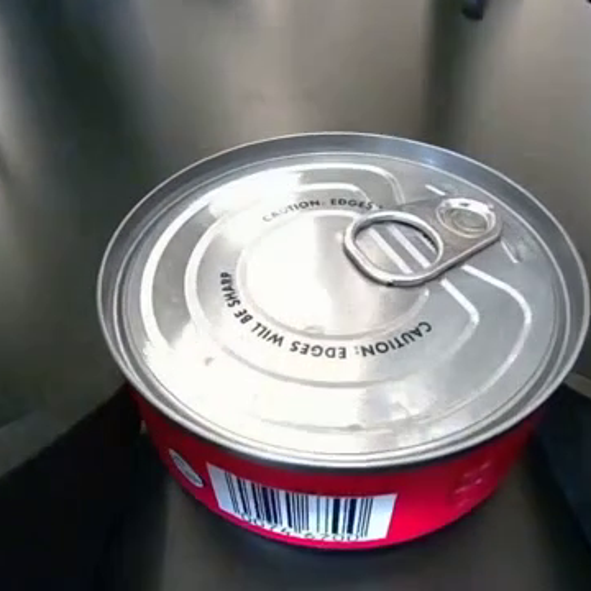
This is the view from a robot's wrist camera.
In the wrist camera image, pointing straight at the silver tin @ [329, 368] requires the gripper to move up.
